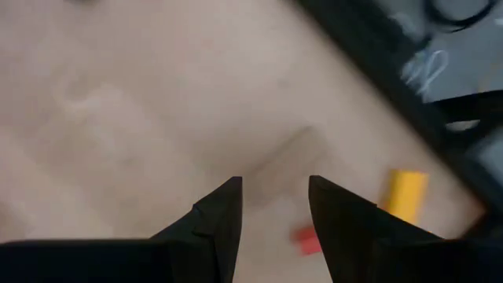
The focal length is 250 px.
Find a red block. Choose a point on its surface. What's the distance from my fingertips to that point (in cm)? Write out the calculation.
Where the fingertips would meet: at (277, 185), depth ≈ 10.9 cm
Red block: at (306, 239), depth ≈ 22.1 cm
Ahead = object depth − fingertip depth = 22.1 − 10.9 = 11.2 cm
Right of the fingertips ≈ 3.7 cm
Down from the fingertips ≈ 6.6 cm
Distance = √(ahead² + right² + down²) = √(11.2² + 3.7² + 6.6²) = 13.5 cm
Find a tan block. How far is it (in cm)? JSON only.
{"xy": [285, 159], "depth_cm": 22.0}
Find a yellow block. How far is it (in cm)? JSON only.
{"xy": [406, 195], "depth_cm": 21.6}
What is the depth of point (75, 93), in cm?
21.0
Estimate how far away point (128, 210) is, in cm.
21.4
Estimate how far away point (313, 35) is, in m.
0.220
